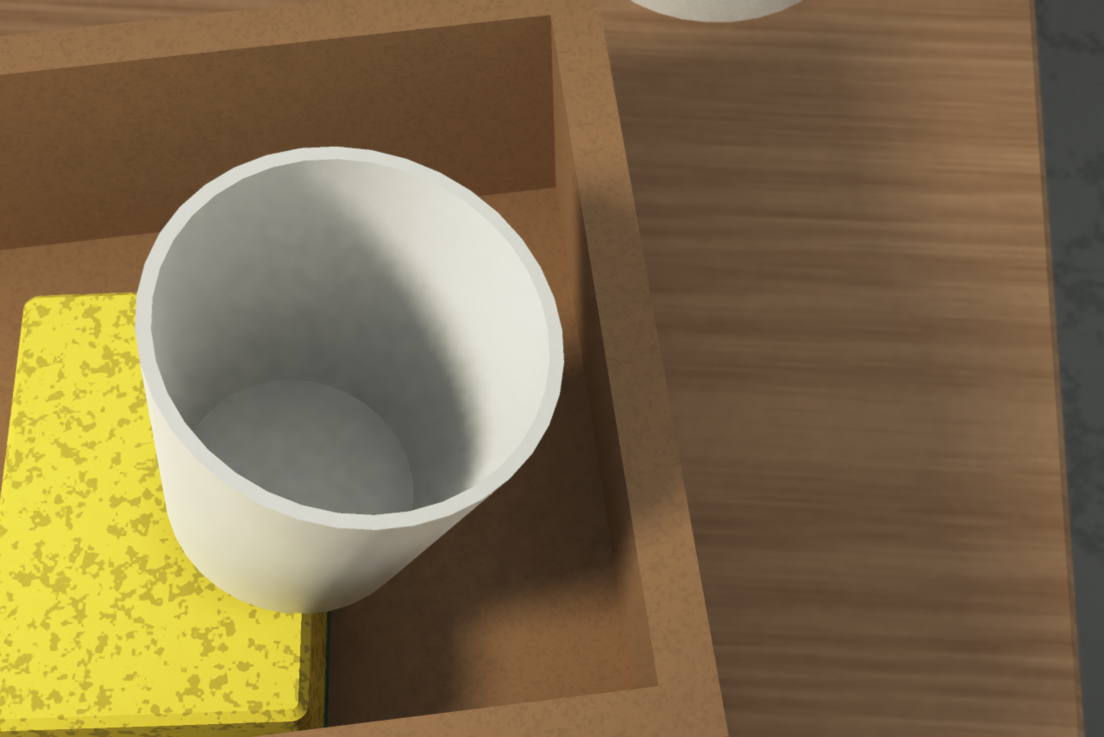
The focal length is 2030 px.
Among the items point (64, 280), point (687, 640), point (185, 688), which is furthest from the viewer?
point (64, 280)

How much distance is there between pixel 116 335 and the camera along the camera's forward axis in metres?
0.493

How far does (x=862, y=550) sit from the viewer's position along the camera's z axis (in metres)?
0.504

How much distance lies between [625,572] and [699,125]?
0.526 feet

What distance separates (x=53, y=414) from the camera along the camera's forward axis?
482 mm

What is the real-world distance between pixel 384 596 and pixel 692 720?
117 millimetres

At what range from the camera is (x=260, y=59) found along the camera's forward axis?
497mm

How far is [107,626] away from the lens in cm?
45.4

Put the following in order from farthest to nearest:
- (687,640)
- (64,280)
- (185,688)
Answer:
(64,280)
(185,688)
(687,640)

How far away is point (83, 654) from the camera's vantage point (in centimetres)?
45.1

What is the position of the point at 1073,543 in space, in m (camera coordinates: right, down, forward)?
(0.374, 0.125, 1.460)

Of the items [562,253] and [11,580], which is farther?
[562,253]

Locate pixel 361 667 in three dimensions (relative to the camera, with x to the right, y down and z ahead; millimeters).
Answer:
(-46, 72, 488)

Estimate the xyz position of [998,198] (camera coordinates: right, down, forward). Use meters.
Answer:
(0.122, -0.046, 0.557)

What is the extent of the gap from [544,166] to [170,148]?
100 mm

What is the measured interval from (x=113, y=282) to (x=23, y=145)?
0.048 metres

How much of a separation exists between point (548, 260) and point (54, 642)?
0.558 ft

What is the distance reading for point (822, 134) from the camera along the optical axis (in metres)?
0.569

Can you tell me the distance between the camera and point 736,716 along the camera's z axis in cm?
48.3

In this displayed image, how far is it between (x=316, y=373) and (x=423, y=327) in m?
0.037

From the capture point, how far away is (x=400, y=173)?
0.421m

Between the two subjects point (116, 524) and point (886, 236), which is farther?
point (886, 236)

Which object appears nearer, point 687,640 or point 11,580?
point 687,640
